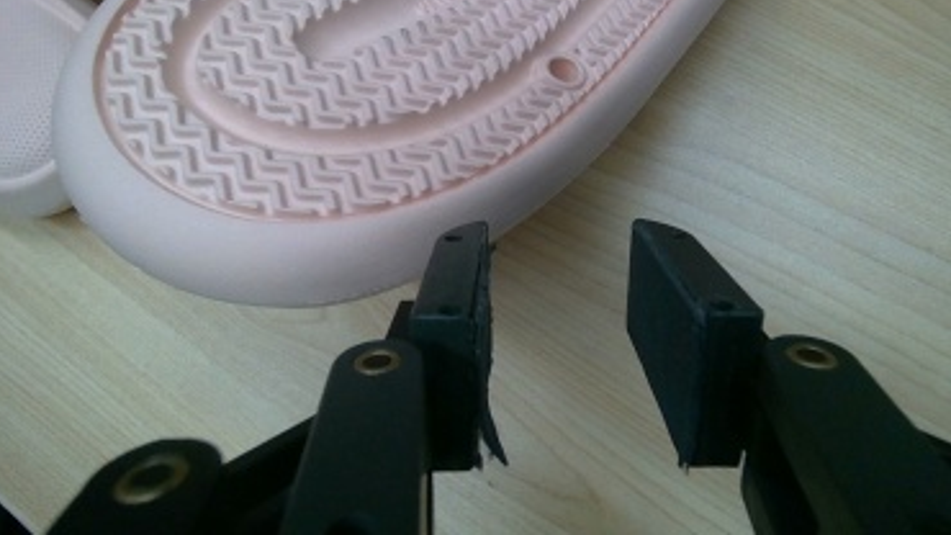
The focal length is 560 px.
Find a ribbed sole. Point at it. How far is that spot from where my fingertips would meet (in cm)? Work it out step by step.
Where the fingertips would meet: pixel (557, 258), depth ~ 11.2 cm
Ribbed sole: pixel (394, 60), depth ~ 12.6 cm
Forward = object depth - fingertip depth = 12.6 - 11.2 = 1.4 cm
Right of the fingertips ~ -3.6 cm
Down from the fingertips ~ -4.4 cm
Distance = sqrt(forward**2 + right**2 + down**2) = sqrt(1.4**2 + (-3.6)**2 + (-4.4)**2) = 5.9 cm
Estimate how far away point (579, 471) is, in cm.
18.7
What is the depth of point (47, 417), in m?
0.211
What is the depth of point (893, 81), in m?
0.214
